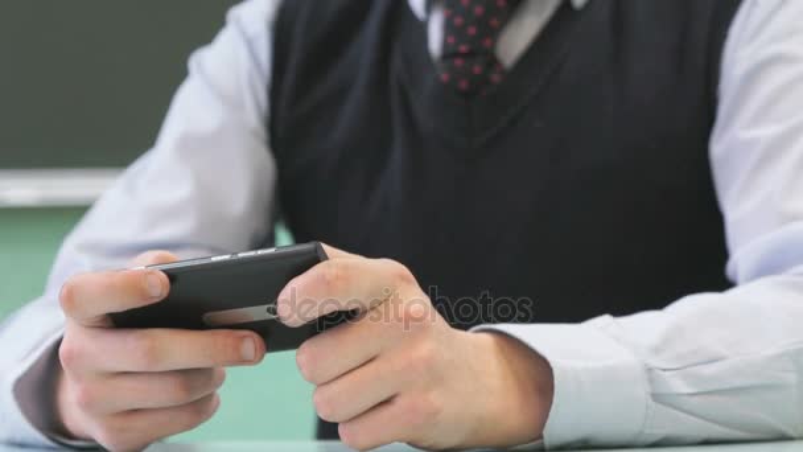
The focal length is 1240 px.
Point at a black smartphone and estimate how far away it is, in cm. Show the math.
Pixel: (233, 295)
Endpoints: (111, 316), (344, 313)
Apparent size = sqrt((344 - 111)^2 + (316 - 313)^2) = 233 px
Real size ≈ 10.8 cm
Distance = focal length * real size / apparent size = 1240 * 10.8 / 233 = 57.5 cm
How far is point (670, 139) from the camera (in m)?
0.833
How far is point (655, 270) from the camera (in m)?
0.857
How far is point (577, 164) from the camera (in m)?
0.849
